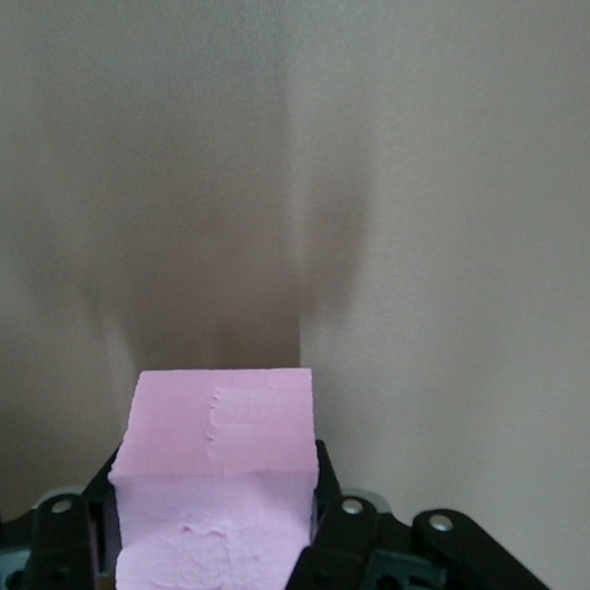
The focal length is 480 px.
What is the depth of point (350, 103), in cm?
16.9
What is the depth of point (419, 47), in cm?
16.3
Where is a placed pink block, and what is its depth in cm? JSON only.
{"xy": [214, 473], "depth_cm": 12.8}
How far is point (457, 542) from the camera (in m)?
0.10
